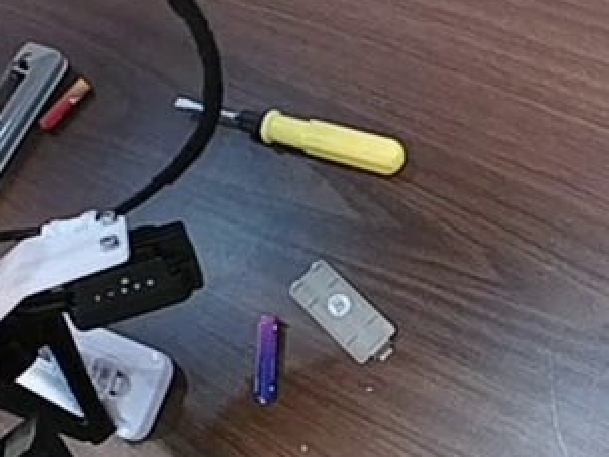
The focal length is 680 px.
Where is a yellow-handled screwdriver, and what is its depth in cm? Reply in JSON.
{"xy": [354, 147], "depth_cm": 36.0}
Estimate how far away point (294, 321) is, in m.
0.343
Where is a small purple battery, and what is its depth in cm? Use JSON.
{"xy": [268, 327], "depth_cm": 33.8}
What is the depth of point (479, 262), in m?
0.327
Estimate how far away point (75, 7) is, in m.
0.512
